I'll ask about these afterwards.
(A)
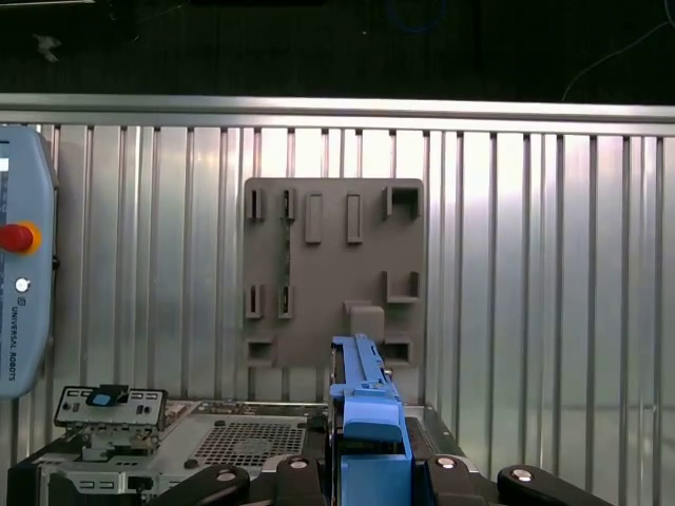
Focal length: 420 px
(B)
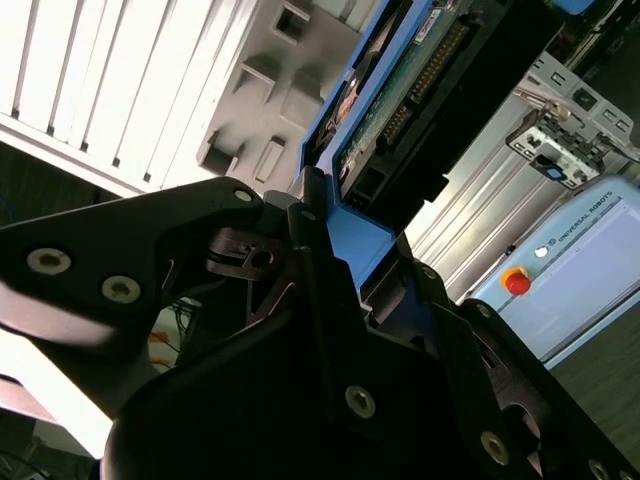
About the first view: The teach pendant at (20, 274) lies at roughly 44cm from the camera.
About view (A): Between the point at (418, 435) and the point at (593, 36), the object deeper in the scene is the point at (593, 36).
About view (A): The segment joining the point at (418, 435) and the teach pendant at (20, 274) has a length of 48cm.
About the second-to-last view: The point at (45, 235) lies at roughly 44cm from the camera.
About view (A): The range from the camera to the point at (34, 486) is 32cm.
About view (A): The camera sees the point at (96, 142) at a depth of 49cm.
